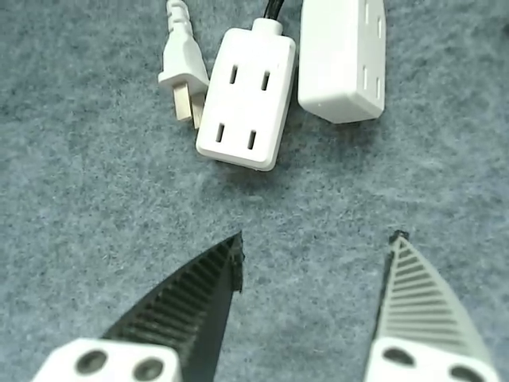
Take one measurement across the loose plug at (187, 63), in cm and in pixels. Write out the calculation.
Actual size ≈ 1.6 cm
Edge pixels: (163, 61), (204, 65)
Size in pixels = √((204 - 163)² + (65 - 61)²) = 41 px
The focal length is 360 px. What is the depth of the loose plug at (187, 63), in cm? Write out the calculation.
Depth = focal length · actual size / size in pixels = 360 · 1.6 / 41 = 14.0 cm
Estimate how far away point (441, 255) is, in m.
0.137
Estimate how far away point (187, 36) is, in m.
0.142
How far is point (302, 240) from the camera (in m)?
0.147
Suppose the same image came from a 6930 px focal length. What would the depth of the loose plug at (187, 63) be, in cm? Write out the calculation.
Depth = focal length · actual size / size in pixels = 6930 · 1.6 / 41 = 270.4 cm
